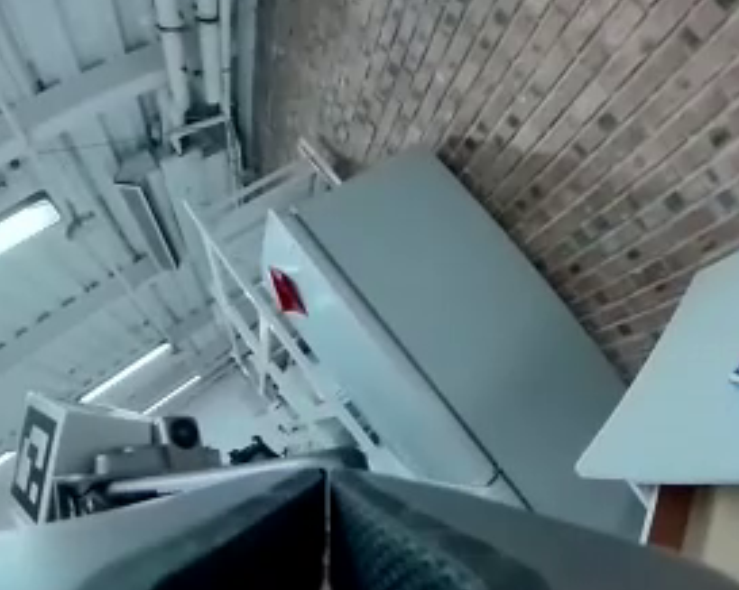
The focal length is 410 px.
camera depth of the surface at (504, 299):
108.6 centimeters
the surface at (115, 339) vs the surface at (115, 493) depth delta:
376.5 centimeters
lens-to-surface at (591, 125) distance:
85.5 centimeters
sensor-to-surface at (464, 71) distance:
102.4 centimeters
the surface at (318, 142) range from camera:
179.9 centimeters
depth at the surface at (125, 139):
206.8 centimeters
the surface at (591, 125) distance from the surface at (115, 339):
454.8 centimeters
